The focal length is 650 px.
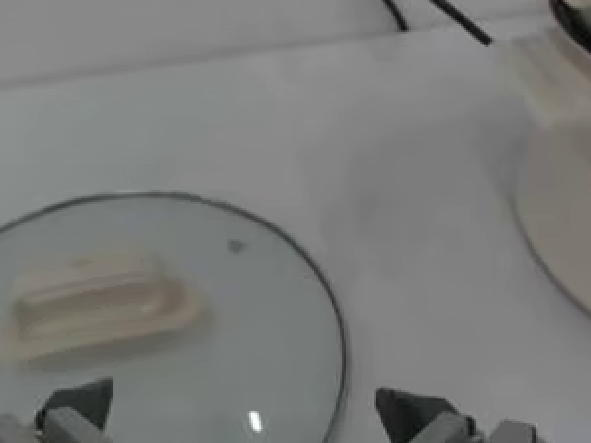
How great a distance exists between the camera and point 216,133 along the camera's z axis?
541 millimetres

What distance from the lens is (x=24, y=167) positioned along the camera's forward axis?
19.78 inches

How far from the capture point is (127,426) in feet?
1.07

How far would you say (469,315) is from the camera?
401 millimetres

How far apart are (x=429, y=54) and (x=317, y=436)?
1.411 ft

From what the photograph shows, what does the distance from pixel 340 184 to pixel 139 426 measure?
0.791 ft

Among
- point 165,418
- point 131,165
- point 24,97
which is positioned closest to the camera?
point 165,418

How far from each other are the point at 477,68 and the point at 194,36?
265 mm

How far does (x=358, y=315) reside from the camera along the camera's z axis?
399 millimetres

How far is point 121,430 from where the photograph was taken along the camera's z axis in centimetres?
32.5

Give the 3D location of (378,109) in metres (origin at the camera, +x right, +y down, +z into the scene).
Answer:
(0.068, -0.094, 0.569)

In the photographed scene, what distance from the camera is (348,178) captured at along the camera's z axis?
0.50 metres

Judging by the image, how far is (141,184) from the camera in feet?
1.60

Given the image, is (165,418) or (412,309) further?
(412,309)

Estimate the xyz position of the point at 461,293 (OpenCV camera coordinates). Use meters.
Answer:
(0.100, 0.044, 0.413)

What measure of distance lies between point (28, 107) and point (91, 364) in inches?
12.37

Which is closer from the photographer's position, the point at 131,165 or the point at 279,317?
the point at 279,317

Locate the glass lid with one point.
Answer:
[267,319]
